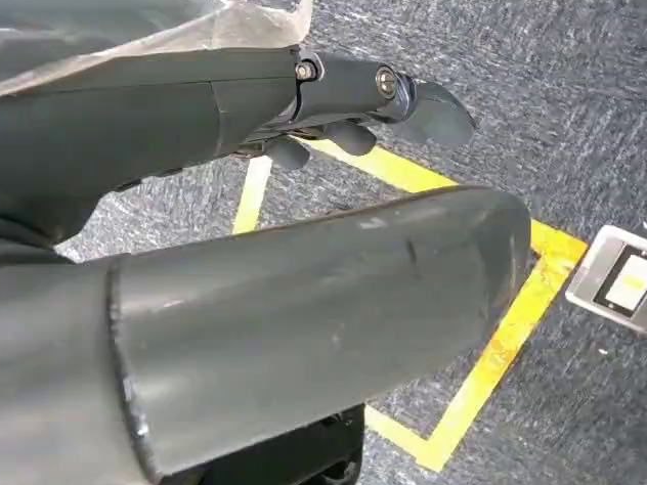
Relative to the dark grey carpet at x=634, y=119, how far back does the spot at pixel x=541, y=311 sit?
11 centimeters.
How much farther away does the spot at pixel x=440, y=389 sit than the spot at pixel x=590, y=25?
23 centimeters.
Give me the range from the camera to the spot at pixel x=568, y=47.
51 centimeters.
how far away is the spot at pixel x=520, y=56 from the camera in this shot
54 centimeters.
